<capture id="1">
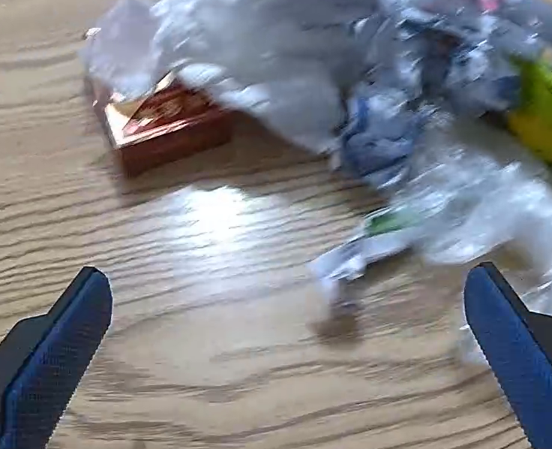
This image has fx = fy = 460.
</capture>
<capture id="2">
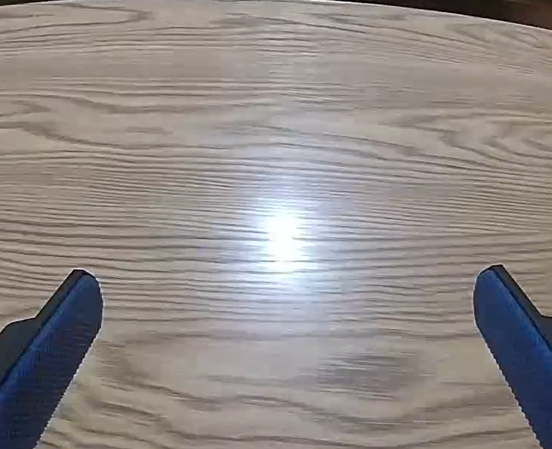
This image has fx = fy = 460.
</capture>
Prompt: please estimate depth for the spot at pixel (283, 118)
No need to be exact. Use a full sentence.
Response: The distance from the camera to the spot at pixel (283, 118) is 32 cm.

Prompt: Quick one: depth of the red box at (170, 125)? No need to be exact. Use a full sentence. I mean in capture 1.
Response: As far as I can tell, the red box at (170, 125) is 19 cm from the camera.

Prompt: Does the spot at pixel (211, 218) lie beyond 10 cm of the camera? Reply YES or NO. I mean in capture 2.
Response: YES

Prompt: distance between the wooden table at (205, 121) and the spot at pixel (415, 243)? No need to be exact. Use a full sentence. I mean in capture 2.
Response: Between the wooden table at (205, 121) and the spot at pixel (415, 243), the distance is 16 cm.

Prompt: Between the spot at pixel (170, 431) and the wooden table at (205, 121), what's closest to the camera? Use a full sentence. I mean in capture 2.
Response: Of the two, the spot at pixel (170, 431) and the wooden table at (205, 121), the one nearest the camera is the spot at pixel (170, 431).

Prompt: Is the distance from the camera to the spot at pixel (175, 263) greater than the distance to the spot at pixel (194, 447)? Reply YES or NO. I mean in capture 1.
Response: YES

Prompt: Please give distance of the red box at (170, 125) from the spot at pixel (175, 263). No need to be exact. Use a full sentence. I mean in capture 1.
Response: In the real scene, the red box at (170, 125) and the spot at pixel (175, 263) are separated by 6 cm, point to point.

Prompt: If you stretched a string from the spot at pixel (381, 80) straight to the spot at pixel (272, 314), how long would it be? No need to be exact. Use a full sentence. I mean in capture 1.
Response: As the crow flies, the spot at pixel (381, 80) to the spot at pixel (272, 314) is 11 cm.

